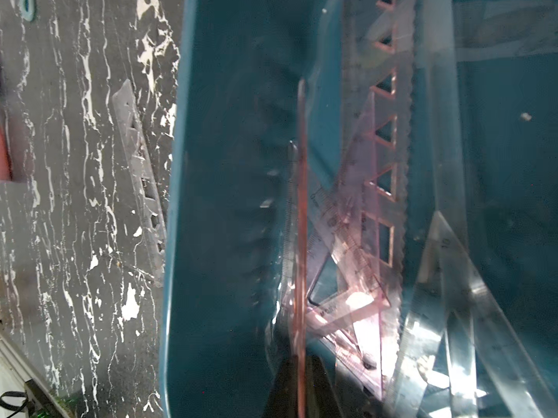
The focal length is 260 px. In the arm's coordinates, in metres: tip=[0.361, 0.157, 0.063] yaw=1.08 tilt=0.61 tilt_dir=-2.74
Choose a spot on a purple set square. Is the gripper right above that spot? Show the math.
Purple set square: at (364, 164)
Where the gripper would land: (346, 318)
Offset right in the picture ~ 0.009 m
Offset up in the picture ~ 0.073 m
Picture right, in the arm's axes = (cos(yaw), sin(yaw)) = (cos(1.08), sin(1.08)) = (0.471, 0.882)
Picture up, in the arm's axes = (-sin(yaw), cos(yaw)) = (-0.882, 0.471)
Move = offset right * picture right + offset up * picture up = 0.009 * (0.471, 0.882) + 0.073 * (-0.882, 0.471) = (-0.060, 0.042) m
New position = tip + move = (0.361, 0.157) + (-0.060, 0.042) = (0.301, 0.199) m
Distance to move = sqrt((-0.060)**2 + 0.042**2) = 0.073 m
Lined up (within 0.02 m)? 0.073 >= 0.02, so no
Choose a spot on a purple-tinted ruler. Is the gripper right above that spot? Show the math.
Purple-tinted ruler: at (302, 227)
Where the gripper would land: (346, 318)
Offset right in the picture ~ -0.025 m
Offset up in the picture ~ 0.043 m
Picture right, in the arm's axes = (cos(yaw), sin(yaw)) = (cos(1.08), sin(1.08)) = (0.471, 0.882)
Picture up, in the arm's axes = (-sin(yaw), cos(yaw)) = (-0.882, 0.471)
Move = offset right * picture right + offset up * picture up = -0.025 * (0.471, 0.882) + 0.043 * (-0.882, 0.471) = (-0.050, -0.002) m
New position = tip + move = (0.361, 0.157) + (-0.050, -0.002) = (0.311, 0.155) m
Distance to move = sqrt((-0.050)**2 + (-0.002)**2) = 0.050 m
Lined up (within 0.02 m)? 0.050 >= 0.02, so no
